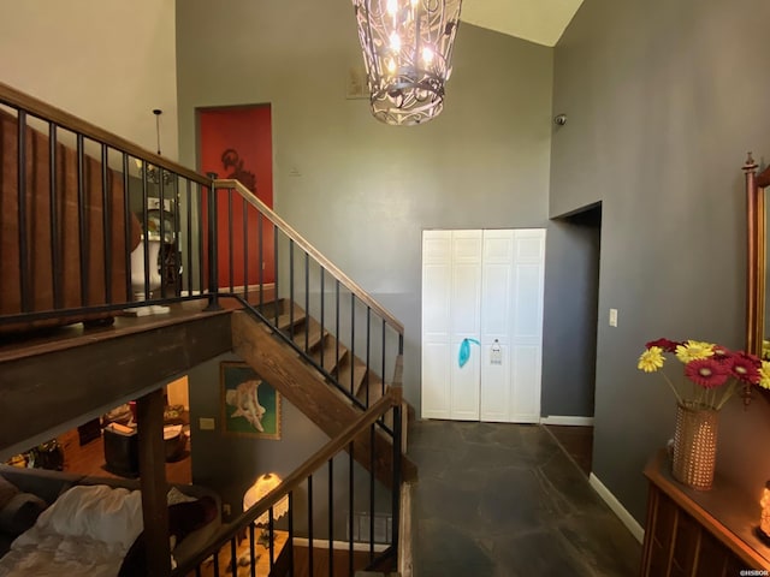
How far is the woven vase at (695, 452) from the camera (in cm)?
120.3
